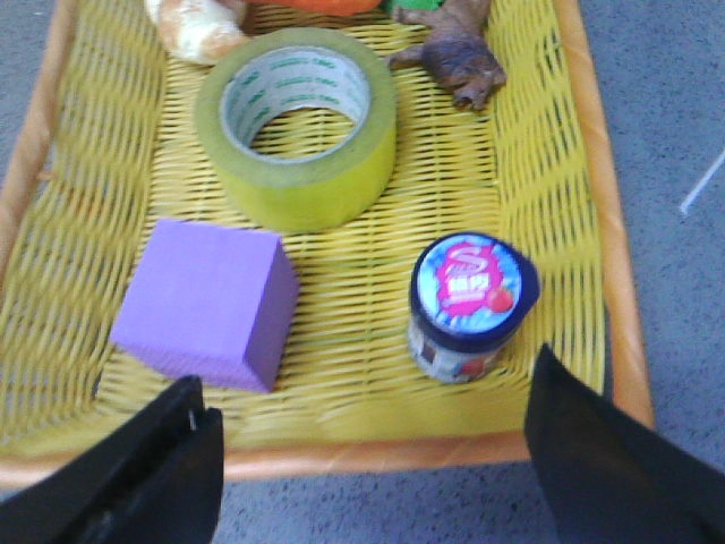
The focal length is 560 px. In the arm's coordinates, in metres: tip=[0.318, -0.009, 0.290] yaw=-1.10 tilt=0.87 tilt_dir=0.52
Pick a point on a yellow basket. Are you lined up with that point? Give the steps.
Yellow basket: at (519, 172)
Where the gripper would land, going straight down: (396, 501)
Offset right in the picture ≈ 0.078 m
Offset up in the picture ≈ 0.167 m
Picture right, in the arm's axes = (cos(yaw), sin(yaw)) = (cos(-1.10), sin(-1.10)) = (0.454, -0.891)
Picture up, in the arm's axes = (-sin(yaw), cos(yaw)) = (0.891, 0.454)
Move = offset right * picture right + offset up * picture up = 0.078 * (0.454, -0.891) + 0.167 * (0.891, 0.454) = (0.184, 0.006) m
Target = tip + move = (0.318, -0.009) + (0.184, 0.006) = (0.502, -0.003) m
Length of the move = sqrt(0.184^2 + 0.006^2) = 0.184 m
Lined up (within 0.02 m)? 0.184 >= 0.02, so no
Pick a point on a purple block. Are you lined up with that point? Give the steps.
Purple block: at (207, 311)
Where the gripper would land, going straight down: (396, 501)
Offset right in the picture ≈ -0.075 m
Offset up in the picture ≈ 0.069 m
Picture right, in the arm's axes = (cos(yaw), sin(yaw)) = (cos(-1.10), sin(-1.10)) = (0.454, -0.891)
Picture up, in the arm's axes = (-sin(yaw), cos(yaw)) = (0.891, 0.454)
Move = offset right * picture right + offset up * picture up = -0.075 * (0.454, -0.891) + 0.069 * (0.891, 0.454) = (0.027, 0.098) m
Target = tip + move = (0.318, -0.009) + (0.027, 0.098) = (0.345, 0.089) m
Length of the move = sqrt(0.027^2 + 0.098^2) = 0.102 m
Lined up (within 0.02 m)? 0.102 >= 0.02, so no
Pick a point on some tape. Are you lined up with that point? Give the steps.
Tape: at (290, 68)
Where the gripper would land, going straight down: (396, 501)
Offset right in the picture ≈ -0.052 m
Offset up in the picture ≈ 0.235 m
Picture right, in the arm's axes = (cos(yaw), sin(yaw)) = (cos(-1.10), sin(-1.10)) = (0.454, -0.891)
Picture up, in the arm's axes = (-sin(yaw), cos(yaw)) = (0.891, 0.454)
Move = offset right * picture right + offset up * picture up = -0.052 * (0.454, -0.891) + 0.235 * (0.891, 0.454) = (0.186, 0.153) m
Target = tip + move = (0.318, -0.009) + (0.186, 0.153) = (0.504, 0.144) m
Length of the move = sqrt(0.186^2 + 0.153^2) = 0.241 m
Lined up (within 0.02 m)? 0.241 >= 0.02, so no
